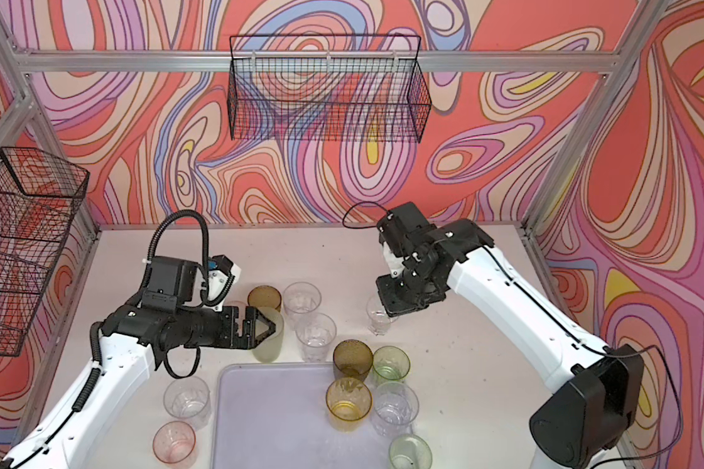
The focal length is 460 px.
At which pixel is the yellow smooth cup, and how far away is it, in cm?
(348, 400), 91.6 cm
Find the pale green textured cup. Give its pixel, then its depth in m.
(410, 455), 0.847 m
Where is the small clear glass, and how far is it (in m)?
(367, 459), 0.856 m
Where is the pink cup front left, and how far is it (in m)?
(174, 443), 0.860 m
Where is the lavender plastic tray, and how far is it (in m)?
(275, 439), 0.870 m
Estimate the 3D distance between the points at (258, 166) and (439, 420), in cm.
70.3
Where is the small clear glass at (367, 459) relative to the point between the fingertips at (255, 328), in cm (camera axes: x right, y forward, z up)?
20.4, 5.2, -25.0
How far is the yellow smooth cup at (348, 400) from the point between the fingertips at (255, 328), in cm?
26.2
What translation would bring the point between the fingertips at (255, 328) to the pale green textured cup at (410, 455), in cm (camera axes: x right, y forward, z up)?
28.2, 4.3, -24.0
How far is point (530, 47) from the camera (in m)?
0.91
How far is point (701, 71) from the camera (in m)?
0.75
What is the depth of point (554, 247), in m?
1.18
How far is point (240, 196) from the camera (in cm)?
120.4
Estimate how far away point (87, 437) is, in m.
0.47
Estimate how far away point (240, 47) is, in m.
0.92
